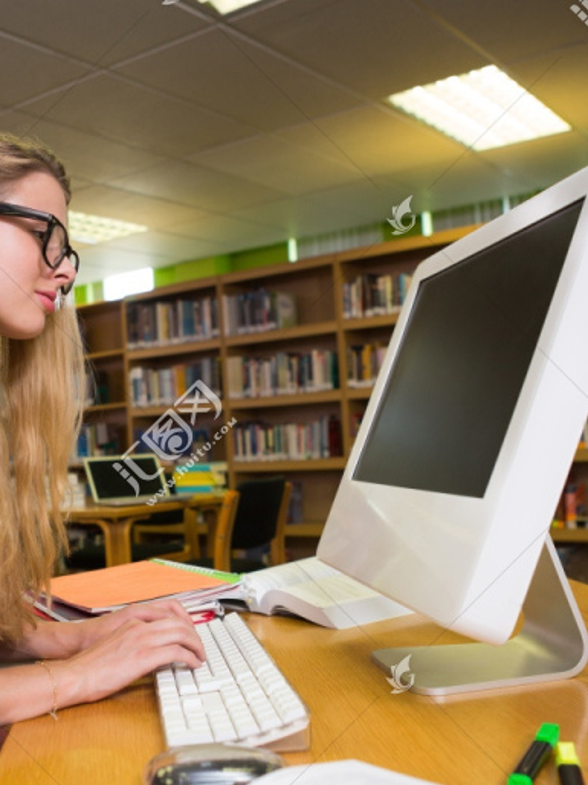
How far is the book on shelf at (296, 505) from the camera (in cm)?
570.3
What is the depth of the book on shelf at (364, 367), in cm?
525.8
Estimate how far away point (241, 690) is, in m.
0.734
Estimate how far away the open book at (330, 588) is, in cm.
121.4
